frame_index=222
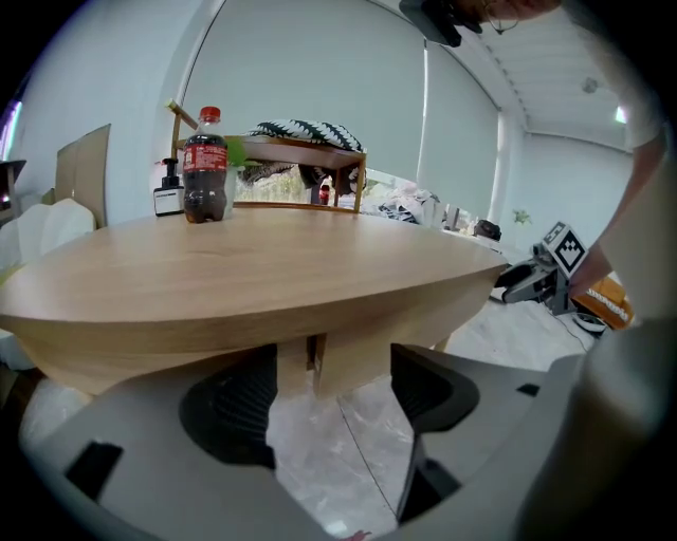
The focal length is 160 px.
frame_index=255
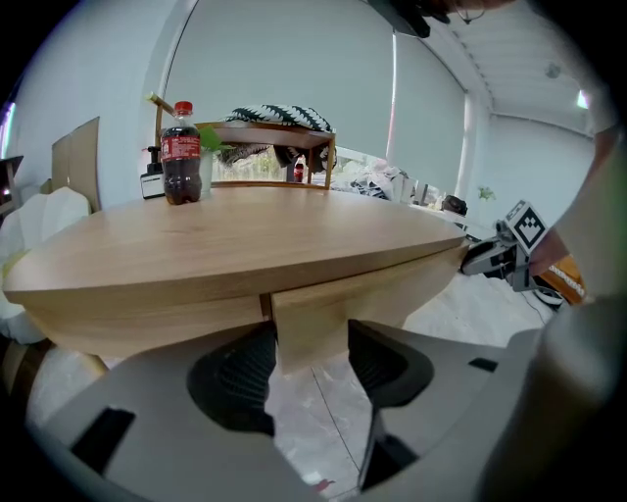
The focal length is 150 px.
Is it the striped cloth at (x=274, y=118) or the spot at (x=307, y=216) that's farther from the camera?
the striped cloth at (x=274, y=118)
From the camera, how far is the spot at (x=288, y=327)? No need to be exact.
8 cm
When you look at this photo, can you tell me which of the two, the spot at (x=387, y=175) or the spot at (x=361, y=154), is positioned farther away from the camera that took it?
the spot at (x=361, y=154)
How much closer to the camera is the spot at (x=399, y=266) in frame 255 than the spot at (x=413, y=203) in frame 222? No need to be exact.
96 cm
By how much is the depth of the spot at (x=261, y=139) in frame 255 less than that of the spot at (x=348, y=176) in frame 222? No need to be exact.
11 cm
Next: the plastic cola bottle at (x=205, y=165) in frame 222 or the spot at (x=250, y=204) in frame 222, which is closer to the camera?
the plastic cola bottle at (x=205, y=165) in frame 222
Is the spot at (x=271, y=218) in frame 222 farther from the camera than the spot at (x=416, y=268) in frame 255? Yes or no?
yes
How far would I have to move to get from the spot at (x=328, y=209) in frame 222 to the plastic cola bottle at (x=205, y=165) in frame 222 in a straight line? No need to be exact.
43 cm
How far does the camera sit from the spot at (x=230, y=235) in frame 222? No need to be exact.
13 cm
